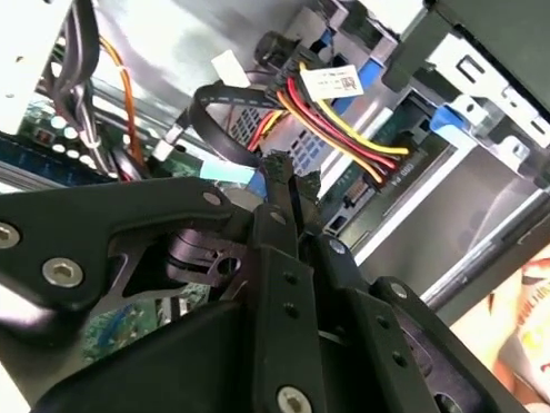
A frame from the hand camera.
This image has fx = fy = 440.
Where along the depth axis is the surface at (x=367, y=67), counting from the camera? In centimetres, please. 20.5 centimetres
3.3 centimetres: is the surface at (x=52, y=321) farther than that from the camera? Yes
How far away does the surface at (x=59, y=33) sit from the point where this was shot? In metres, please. 0.120 metres
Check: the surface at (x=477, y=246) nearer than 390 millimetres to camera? Yes
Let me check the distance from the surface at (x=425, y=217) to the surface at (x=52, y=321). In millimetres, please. 238 millimetres
